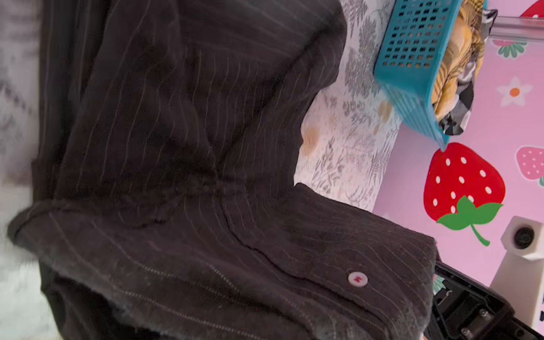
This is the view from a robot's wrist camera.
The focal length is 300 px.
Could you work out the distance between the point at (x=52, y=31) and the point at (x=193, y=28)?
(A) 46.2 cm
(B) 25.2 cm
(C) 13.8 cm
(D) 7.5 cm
D
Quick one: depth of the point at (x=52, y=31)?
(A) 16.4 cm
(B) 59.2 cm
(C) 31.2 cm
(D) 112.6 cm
A
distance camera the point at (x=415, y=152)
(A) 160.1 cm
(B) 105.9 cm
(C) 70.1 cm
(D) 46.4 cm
C
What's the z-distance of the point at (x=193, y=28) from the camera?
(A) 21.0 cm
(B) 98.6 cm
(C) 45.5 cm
A
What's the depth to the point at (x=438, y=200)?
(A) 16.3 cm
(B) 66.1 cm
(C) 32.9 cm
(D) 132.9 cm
B
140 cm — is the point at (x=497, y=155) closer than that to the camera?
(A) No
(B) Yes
B
